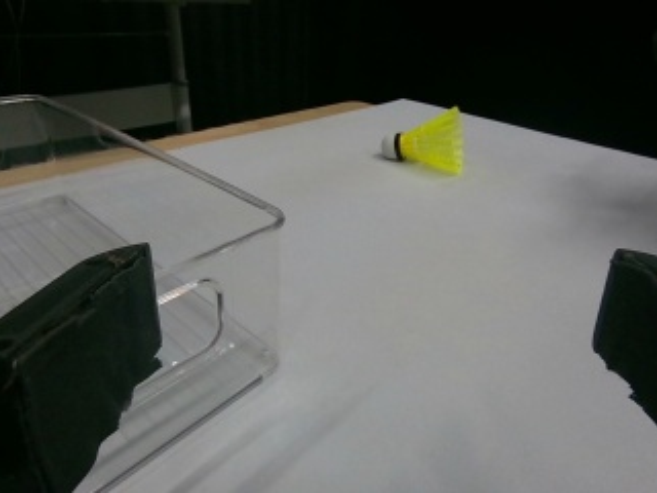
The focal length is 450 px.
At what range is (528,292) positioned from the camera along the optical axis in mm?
275

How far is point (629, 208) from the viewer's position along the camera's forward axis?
0.396 m

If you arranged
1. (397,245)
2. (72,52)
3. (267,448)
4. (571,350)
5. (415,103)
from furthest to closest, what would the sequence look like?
(72,52) → (415,103) → (397,245) → (571,350) → (267,448)

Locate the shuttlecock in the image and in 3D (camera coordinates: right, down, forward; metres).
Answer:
(428, 140), at (0.100, -0.106, 0.443)

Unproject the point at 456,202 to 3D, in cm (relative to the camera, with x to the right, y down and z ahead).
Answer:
(11.2, -3.8, 38.5)

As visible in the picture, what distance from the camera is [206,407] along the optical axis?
18.6cm

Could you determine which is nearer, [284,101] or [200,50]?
[200,50]

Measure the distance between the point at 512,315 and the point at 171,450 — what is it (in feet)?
0.626

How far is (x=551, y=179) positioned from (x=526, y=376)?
0.976 ft

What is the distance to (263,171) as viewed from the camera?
1.371ft

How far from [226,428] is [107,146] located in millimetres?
179

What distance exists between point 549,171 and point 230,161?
0.330 m

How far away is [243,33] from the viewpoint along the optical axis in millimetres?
2061

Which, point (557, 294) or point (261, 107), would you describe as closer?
point (557, 294)

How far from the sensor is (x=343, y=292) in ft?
0.867

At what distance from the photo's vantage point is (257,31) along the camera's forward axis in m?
2.077

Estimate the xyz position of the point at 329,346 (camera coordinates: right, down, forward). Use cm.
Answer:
(0.1, 5.0, 22.5)

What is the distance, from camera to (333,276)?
10.98 inches
